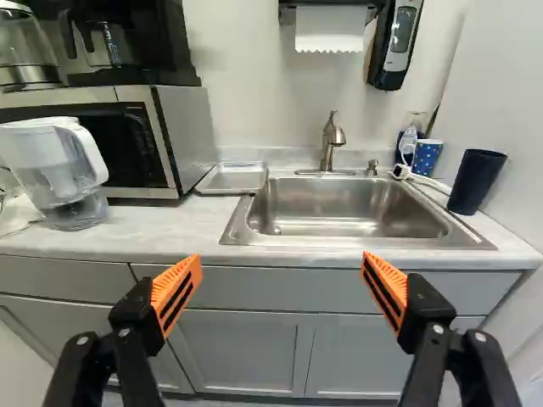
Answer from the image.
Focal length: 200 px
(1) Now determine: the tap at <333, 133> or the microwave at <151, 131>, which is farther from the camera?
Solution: The tap
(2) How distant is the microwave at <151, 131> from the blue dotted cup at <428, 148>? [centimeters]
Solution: Roughly 90.5 cm
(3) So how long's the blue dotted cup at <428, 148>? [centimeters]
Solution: Roughly 13.3 cm
